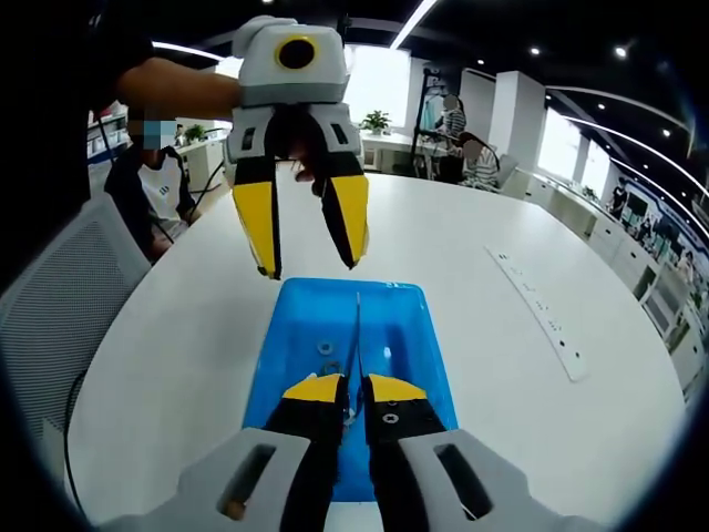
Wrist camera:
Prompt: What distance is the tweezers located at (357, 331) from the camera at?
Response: Its depth is about 22.0 centimetres.

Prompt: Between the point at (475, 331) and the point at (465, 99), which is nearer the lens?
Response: The point at (475, 331) is closest.

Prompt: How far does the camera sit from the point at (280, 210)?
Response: That's 44.8 centimetres.

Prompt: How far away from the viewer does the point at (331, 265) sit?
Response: 31.0 centimetres, roughly.

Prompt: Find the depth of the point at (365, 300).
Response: Roughly 21.2 centimetres.

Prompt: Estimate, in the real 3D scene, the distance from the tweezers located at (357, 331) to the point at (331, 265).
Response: Somewhere around 11.6 centimetres.

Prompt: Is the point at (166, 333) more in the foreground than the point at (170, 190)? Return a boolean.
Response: True

